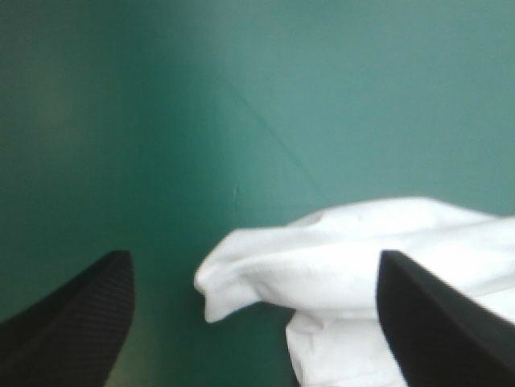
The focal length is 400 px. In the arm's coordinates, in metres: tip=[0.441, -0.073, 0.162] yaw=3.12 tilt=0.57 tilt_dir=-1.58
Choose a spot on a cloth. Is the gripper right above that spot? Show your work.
Cloth: pixel (314, 265)
Spot straight below the gripper: (260, 269)
Offset right in the image ~ 0.029 m
Offset up in the image ~ 0.002 m
Image right, in the arm's axes = (cos(yaw), sin(yaw)) = (cos(3.12), sin(3.12)) = (-1.000, 0.022)
Image up, in the arm's axes = (-sin(yaw), cos(yaw)) = (-0.022, -1.000)
Move = offset right * image right + offset up * image up = 0.029 * (-1.000, 0.022) + 0.002 * (-0.022, -1.000) = (-0.029, -0.001) m
Goal = tip + move = (0.441, -0.073) + (-0.029, -0.001) = (0.412, -0.074) m
Distance to move = sqrt((-0.029)**2 + (-0.001)**2) = 0.029 m
Lined up (within 0.02 m)? 0.029 >= 0.02, so no
